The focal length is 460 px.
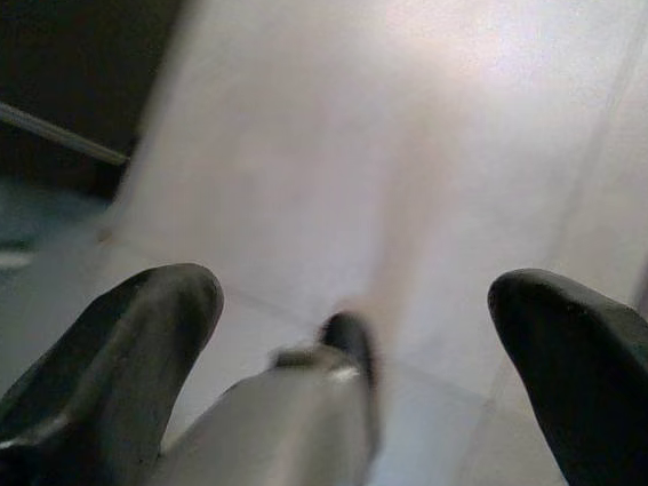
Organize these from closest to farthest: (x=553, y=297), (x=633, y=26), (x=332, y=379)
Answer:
1. (x=553, y=297)
2. (x=332, y=379)
3. (x=633, y=26)

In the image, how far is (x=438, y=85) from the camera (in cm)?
59.5

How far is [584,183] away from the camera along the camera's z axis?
0.581 metres

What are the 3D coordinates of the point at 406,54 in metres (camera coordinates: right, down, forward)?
(0.108, -0.248, 0.604)

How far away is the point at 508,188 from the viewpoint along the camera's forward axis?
23.07 inches

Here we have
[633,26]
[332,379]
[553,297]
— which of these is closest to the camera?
[553,297]

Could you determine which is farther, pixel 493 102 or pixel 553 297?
pixel 493 102

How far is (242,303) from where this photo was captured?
639 mm

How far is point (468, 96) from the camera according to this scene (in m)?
0.591

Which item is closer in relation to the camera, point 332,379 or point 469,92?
point 332,379

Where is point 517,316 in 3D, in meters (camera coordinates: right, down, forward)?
(0.039, 0.015, 0.094)

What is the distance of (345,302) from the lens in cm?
61.3

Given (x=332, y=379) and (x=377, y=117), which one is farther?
(x=377, y=117)

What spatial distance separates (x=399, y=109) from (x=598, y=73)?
25.0 cm

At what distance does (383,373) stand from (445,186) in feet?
0.835

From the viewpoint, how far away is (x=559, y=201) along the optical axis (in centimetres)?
57.7

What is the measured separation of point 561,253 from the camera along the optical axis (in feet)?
1.885

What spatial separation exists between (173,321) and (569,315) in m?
0.068

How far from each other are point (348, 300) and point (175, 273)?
53.2cm

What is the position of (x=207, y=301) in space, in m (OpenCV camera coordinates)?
(-0.025, 0.013, 0.099)

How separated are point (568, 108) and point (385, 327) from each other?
0.363m

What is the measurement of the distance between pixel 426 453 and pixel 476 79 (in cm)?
47.9

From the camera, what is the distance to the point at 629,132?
1.891ft
